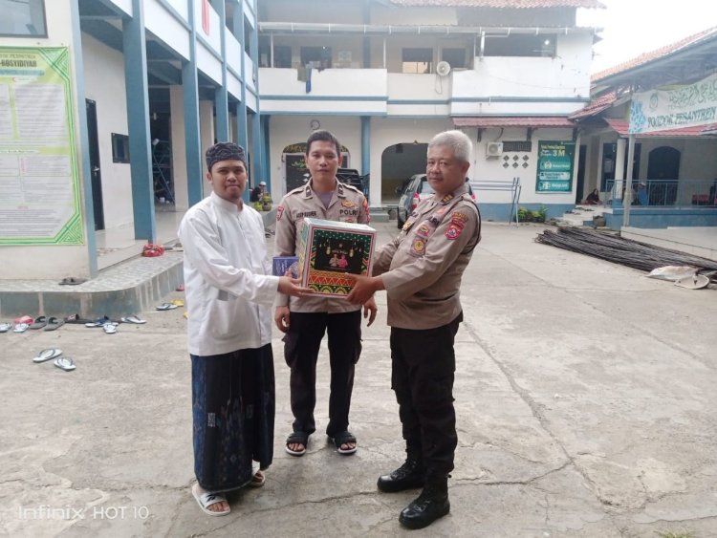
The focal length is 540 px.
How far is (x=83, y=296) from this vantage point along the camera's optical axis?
4973 millimetres

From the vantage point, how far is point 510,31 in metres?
16.2

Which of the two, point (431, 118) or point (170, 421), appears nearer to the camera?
point (170, 421)

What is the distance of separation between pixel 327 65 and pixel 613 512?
17.3 meters

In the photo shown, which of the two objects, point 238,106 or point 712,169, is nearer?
point 238,106

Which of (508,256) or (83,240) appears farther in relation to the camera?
(508,256)

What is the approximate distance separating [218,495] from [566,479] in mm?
1640

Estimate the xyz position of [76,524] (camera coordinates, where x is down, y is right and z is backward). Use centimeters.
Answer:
(106, -117, -222)

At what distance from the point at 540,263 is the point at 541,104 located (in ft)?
31.4

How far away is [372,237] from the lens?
86.3 inches

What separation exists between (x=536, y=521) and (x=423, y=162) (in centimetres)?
2205

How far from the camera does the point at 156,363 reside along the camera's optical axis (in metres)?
4.05

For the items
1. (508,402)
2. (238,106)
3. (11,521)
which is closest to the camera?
(11,521)

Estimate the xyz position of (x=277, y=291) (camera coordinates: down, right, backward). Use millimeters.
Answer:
(95, -334, -2215)

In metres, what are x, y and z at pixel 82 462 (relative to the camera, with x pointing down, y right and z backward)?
(0.96, -1.37, -2.67)

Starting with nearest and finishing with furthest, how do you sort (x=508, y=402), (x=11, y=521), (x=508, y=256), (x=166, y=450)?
(x=11, y=521)
(x=166, y=450)
(x=508, y=402)
(x=508, y=256)

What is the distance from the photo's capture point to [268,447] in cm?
248

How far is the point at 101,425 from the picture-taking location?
10.0 ft

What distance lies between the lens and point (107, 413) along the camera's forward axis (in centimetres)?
321

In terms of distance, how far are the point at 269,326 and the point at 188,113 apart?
8176 millimetres

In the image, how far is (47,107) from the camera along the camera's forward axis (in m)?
4.98

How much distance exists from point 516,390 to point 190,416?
84.3 inches

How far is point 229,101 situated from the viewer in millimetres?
14273
